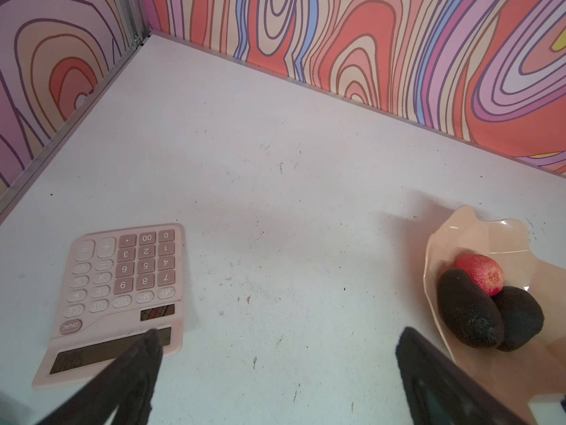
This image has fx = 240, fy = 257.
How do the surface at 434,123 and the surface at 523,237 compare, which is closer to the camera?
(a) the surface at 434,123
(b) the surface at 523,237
(b) the surface at 523,237

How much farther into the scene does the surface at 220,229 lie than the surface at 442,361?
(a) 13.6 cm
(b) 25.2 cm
(b) 25.2 cm

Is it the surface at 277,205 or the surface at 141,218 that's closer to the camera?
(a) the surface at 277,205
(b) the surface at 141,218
(b) the surface at 141,218

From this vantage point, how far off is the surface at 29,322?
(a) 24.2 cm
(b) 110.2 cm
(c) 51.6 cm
(a) 24.2 cm

